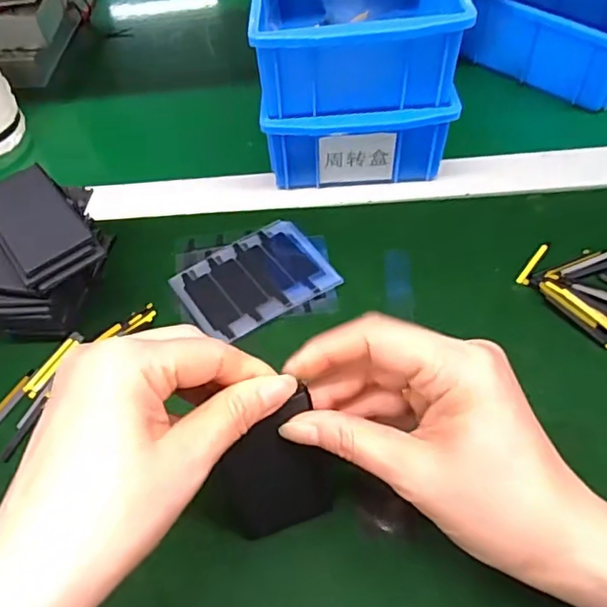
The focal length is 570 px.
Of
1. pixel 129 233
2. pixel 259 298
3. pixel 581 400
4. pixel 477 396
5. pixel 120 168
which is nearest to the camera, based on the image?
pixel 477 396

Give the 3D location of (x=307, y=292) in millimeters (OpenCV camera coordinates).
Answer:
(2, -8, 374)

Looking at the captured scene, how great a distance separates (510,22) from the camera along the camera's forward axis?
487mm

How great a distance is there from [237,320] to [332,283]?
6.8cm

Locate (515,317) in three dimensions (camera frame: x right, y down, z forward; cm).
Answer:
(12.8, 0.8, 35.8)

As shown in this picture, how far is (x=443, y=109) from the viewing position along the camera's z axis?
0.385m

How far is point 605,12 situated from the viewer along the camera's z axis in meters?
0.558

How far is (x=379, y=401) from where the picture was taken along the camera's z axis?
0.851 ft

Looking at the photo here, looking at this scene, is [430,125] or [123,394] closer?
[123,394]

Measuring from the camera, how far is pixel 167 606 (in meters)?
0.275

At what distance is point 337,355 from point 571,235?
245 mm

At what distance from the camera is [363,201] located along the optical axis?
0.429 meters

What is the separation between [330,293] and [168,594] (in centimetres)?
19.7

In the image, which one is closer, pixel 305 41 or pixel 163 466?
pixel 163 466

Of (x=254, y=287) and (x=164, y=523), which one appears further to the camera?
(x=254, y=287)

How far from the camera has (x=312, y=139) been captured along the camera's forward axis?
0.397 metres

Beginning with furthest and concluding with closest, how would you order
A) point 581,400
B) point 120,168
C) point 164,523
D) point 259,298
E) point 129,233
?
point 120,168 → point 129,233 → point 259,298 → point 581,400 → point 164,523

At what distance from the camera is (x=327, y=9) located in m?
0.447

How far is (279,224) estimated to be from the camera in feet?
1.361

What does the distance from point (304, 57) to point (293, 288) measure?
145 mm

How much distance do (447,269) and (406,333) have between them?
0.169m

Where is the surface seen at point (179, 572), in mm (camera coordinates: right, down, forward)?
(-62, 132, 282)

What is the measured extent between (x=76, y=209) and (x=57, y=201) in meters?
0.012
